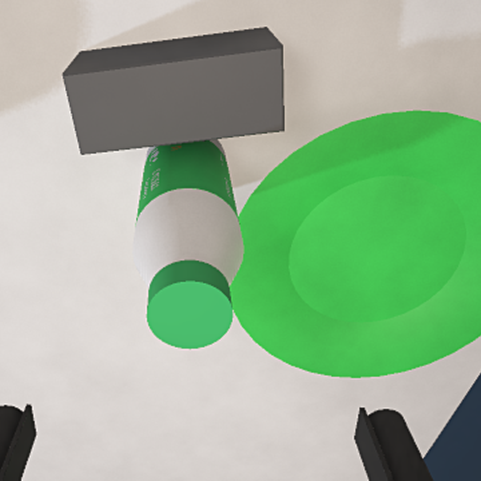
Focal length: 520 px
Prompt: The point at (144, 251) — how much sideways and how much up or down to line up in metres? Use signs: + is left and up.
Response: [0.019, 0.005]

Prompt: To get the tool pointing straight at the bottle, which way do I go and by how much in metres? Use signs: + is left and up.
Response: [0.002, 0.012]

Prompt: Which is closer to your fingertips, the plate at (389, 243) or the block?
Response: block

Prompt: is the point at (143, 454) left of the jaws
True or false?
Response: True.

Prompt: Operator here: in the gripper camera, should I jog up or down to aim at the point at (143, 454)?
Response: down

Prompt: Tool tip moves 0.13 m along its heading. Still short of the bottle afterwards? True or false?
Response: False.

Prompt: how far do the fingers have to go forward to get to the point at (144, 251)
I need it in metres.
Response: 0.081

